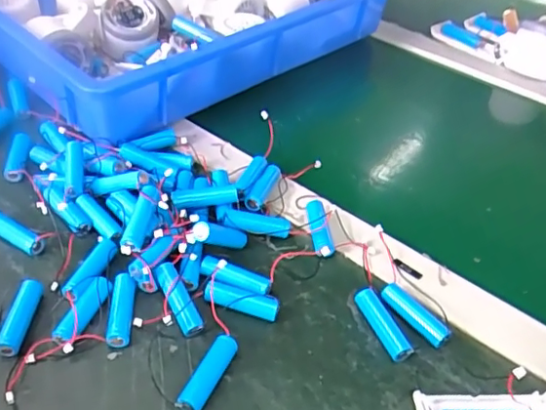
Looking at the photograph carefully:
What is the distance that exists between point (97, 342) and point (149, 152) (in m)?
0.176

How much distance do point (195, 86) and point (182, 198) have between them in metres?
0.126

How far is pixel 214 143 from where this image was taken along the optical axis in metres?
0.499

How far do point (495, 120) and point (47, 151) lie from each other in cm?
51.7

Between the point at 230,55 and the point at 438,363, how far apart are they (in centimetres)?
30.7

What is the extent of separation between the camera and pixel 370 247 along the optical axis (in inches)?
16.66

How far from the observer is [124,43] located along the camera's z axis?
0.542 metres

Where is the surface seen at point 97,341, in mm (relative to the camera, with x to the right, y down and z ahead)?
(-109, 85, 340)

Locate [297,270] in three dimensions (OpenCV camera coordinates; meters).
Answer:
(0.018, 0.048, 0.406)

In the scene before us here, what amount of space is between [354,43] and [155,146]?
303 mm

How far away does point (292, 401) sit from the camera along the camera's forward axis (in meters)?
0.331

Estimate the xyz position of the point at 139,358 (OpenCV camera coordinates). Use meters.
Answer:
(-0.082, 0.095, 0.339)

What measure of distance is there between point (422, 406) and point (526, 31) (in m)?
0.480

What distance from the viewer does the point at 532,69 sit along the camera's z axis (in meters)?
0.645

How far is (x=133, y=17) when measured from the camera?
550 millimetres

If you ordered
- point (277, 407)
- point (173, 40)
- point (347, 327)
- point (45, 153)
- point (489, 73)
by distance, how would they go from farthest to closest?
point (489, 73)
point (173, 40)
point (45, 153)
point (347, 327)
point (277, 407)

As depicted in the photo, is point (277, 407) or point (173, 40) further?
point (173, 40)

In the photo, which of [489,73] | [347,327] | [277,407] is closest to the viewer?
[277,407]

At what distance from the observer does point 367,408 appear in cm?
33.4

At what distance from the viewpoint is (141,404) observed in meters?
0.316

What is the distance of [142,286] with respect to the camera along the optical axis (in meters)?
0.370

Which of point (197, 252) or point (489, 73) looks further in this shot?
point (489, 73)
